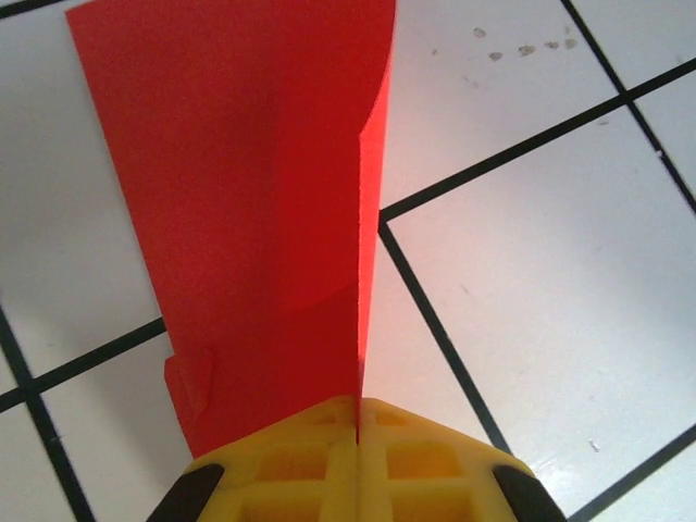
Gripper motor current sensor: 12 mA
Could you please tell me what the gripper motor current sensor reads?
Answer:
The gripper motor current sensor reads 12 mA.
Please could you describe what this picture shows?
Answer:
A yellow gripper is at the edge of a folded red sheet, above a pale tiled floor with dark grout lines.
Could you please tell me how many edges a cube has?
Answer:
A cube has twelve edges.
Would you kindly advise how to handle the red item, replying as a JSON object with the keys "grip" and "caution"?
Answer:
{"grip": "gentle pinch along the edge", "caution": "avoid crushing or creasing it further"}
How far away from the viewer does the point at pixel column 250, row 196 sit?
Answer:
Looks like 120 millimeters.
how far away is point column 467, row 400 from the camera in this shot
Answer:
The camera is 120 millimeters from point column 467, row 400.
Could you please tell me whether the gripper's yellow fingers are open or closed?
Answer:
Closed, pressed together
